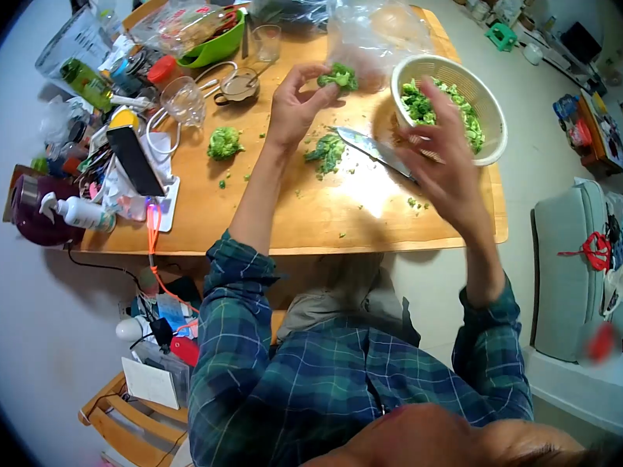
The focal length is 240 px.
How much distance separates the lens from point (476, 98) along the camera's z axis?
358mm

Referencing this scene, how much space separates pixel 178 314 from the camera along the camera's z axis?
2.125ft

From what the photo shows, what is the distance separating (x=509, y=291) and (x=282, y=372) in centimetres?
34.2

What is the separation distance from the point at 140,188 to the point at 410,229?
503 millimetres

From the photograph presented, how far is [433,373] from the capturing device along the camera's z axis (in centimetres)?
28.5

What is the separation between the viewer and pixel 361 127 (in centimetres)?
40.9

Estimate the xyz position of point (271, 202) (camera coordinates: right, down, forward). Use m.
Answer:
(-0.056, -0.043, 0.334)

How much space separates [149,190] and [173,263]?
765mm

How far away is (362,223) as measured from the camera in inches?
15.37

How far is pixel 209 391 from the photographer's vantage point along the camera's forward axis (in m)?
0.197

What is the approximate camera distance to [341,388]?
26.0cm

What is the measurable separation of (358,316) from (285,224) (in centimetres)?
28.2

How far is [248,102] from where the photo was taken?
16.38 inches

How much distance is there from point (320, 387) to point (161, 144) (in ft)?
1.613

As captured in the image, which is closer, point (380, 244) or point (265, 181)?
point (265, 181)

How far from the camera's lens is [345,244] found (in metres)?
0.393

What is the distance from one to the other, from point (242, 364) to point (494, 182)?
55.4cm

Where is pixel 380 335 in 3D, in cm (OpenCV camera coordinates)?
(12.9, 19.6, 41.5)

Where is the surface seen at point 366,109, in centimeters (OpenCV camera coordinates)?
(10.5, -24.2, 41.6)
